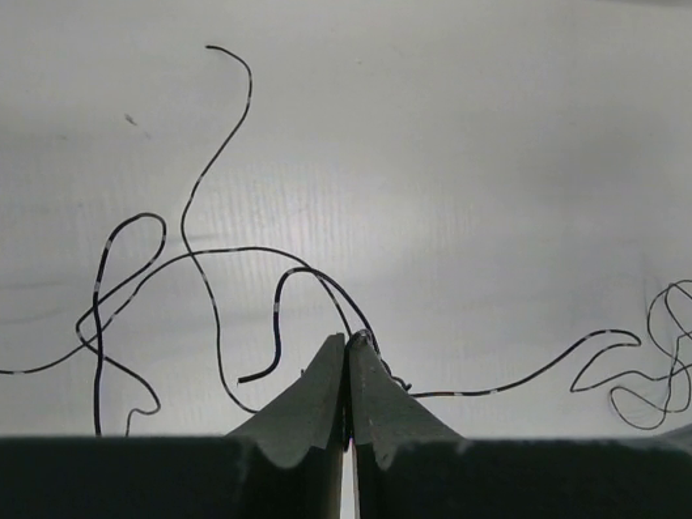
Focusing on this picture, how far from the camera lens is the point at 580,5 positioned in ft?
1.23

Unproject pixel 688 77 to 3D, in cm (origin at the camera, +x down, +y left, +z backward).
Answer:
(-14.7, -27.7, -42.0)

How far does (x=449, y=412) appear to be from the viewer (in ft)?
1.18

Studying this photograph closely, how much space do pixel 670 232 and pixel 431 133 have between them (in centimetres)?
24.2

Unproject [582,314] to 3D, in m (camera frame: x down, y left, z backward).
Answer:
(0.044, -0.184, -0.400)

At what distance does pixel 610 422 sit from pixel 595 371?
5.1 cm

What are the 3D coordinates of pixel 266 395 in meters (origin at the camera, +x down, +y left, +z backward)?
(0.084, 0.052, -0.309)

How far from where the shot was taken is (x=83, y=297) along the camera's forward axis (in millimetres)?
267

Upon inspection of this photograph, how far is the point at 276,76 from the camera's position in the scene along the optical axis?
29.8cm

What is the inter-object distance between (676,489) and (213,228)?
27.9cm

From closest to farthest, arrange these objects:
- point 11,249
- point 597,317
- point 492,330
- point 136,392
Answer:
point 11,249 < point 136,392 < point 492,330 < point 597,317

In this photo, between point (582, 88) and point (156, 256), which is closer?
point (156, 256)

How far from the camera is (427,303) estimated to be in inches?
13.65

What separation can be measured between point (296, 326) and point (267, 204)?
2.98 inches

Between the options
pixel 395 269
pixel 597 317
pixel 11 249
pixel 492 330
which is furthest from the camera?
pixel 597 317

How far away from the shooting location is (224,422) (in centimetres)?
30.0

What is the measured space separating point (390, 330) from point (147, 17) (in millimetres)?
228

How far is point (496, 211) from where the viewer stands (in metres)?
0.36

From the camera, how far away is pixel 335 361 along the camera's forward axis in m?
0.12

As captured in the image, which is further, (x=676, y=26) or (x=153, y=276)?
(x=676, y=26)

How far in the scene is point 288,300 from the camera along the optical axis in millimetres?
310

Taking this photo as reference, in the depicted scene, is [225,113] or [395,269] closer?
[225,113]

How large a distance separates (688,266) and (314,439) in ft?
1.55
